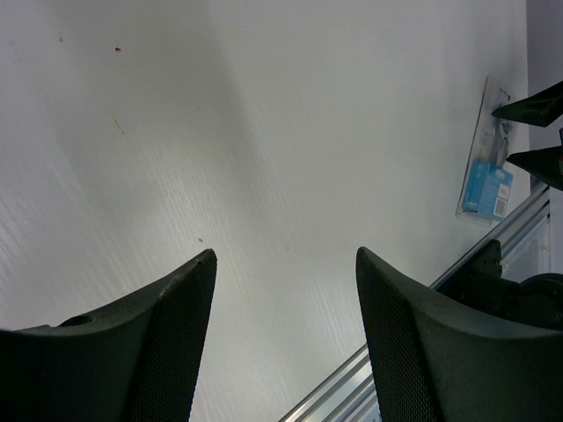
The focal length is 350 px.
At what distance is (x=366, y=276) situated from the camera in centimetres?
12.8

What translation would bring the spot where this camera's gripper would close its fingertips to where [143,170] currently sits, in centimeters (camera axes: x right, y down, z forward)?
(-9.4, -4.6, 8.1)

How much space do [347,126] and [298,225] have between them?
4.19 inches

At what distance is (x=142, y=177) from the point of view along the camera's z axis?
0.755 ft

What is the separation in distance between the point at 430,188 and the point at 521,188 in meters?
0.261

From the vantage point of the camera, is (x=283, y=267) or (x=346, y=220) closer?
(x=283, y=267)

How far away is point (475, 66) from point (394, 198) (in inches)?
8.53

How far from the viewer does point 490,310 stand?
43.4 centimetres

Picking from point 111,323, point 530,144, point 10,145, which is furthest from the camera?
point 530,144

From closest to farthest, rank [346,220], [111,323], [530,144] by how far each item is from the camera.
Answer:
1. [111,323]
2. [346,220]
3. [530,144]

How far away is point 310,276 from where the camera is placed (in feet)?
1.079

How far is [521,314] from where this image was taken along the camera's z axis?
1.320 feet

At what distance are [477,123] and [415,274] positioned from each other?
8.70 inches

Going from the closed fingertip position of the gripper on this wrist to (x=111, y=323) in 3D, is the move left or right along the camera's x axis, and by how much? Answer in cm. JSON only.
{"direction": "left", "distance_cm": 3.5}

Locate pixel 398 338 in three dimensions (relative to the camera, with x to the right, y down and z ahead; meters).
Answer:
(0.030, 0.034, 0.092)

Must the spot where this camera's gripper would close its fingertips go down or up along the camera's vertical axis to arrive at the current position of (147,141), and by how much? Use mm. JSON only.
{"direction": "up", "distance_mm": 65}

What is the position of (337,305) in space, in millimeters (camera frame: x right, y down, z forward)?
(53, 97, 357)

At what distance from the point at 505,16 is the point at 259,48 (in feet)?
1.301

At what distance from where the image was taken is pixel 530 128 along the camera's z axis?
59.4 centimetres

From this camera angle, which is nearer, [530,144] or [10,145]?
[10,145]

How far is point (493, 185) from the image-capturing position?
467 mm

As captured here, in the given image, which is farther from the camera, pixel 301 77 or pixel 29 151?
pixel 301 77

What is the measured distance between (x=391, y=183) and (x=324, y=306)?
5.93 inches

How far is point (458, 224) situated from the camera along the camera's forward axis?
1.542ft

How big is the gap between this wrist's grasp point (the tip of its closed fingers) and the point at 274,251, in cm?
15.2

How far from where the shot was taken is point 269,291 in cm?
30.4

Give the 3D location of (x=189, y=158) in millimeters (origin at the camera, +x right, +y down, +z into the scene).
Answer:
(-69, -38, 246)
